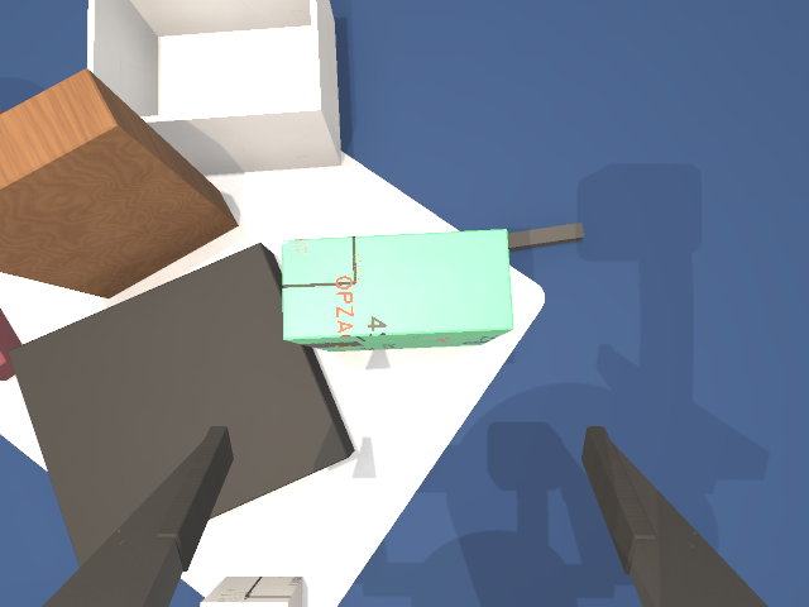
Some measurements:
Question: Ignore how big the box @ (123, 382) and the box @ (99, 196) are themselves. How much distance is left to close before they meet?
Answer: 0.6 inches.

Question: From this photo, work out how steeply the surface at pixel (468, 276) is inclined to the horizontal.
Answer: 0°.

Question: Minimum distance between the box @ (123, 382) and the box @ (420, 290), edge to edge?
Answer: 0.4 inches.

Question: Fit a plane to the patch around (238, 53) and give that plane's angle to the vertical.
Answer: 90°.

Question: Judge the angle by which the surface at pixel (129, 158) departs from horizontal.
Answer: 90°.

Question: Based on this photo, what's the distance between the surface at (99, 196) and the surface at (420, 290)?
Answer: 6.0 inches.

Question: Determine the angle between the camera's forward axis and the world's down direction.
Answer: 8°.

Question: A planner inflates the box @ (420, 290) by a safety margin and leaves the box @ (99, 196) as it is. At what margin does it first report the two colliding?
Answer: 2.8 inches.

